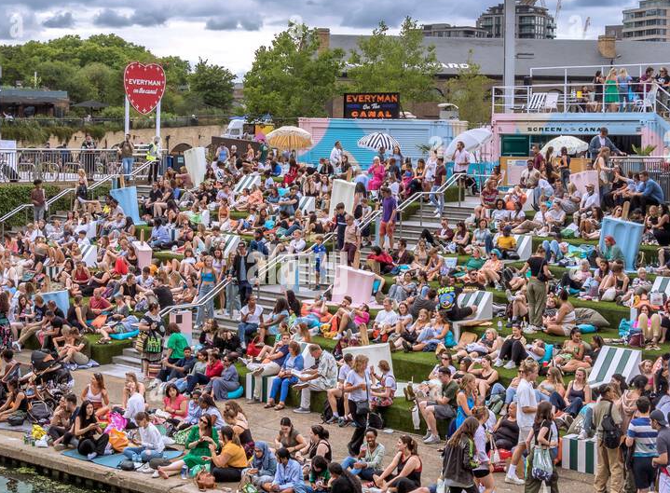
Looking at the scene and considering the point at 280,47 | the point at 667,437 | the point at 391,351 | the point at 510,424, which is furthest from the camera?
the point at 280,47

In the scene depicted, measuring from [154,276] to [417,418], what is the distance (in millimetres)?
9591

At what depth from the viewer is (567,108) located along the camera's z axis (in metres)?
35.4

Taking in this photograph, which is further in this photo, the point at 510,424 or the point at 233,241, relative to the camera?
the point at 233,241

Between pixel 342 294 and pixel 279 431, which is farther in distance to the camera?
pixel 342 294

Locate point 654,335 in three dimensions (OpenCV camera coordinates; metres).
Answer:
(5.18, 1.44, 19.13)

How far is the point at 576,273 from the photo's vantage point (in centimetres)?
2242

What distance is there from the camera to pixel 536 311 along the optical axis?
20781mm

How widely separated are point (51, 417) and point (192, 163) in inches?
727

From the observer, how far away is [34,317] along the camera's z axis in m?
25.0

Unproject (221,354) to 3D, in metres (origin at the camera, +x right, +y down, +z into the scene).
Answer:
(-2.10, 2.00, 21.52)

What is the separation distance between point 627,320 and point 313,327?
5.70 metres

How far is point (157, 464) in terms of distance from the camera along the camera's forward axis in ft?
55.3

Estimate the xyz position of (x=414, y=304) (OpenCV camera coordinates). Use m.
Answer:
(1.46, 1.07, 21.64)

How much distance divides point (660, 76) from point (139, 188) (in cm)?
1600

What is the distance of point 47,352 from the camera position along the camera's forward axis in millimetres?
21497

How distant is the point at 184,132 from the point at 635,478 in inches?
2313

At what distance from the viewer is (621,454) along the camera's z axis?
14.4 m

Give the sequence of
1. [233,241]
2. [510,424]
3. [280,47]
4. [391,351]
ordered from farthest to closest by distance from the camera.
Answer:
[280,47] → [233,241] → [391,351] → [510,424]

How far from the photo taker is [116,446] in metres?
17.5

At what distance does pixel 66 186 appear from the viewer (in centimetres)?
3822

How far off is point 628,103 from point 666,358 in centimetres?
1752

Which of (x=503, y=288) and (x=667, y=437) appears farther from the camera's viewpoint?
(x=503, y=288)
